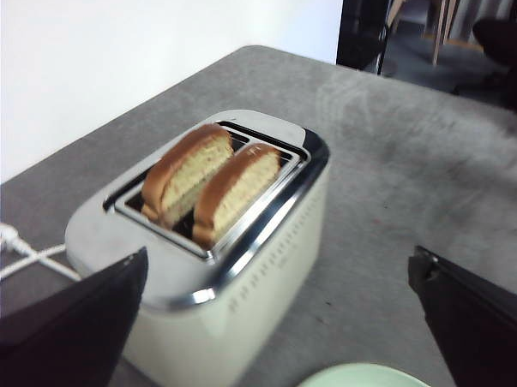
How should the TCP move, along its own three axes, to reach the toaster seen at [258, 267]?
The three-part move needed to put the fingertips on the toaster seen at [258, 267] is 0.7 inches to the left, 4.2 inches down and 6.4 inches forward.
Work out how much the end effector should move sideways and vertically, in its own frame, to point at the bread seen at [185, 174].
To line the gripper up with the bread seen at [185, 174] in its own frame, it should move 3.2 inches to the left and 1.5 inches down.
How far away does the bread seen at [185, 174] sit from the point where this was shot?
The bread seen at [185, 174] lies at roughly 13.2 inches from the camera.
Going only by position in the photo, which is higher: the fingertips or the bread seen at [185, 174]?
In the photo, the bread seen at [185, 174] appears higher than the fingertips.
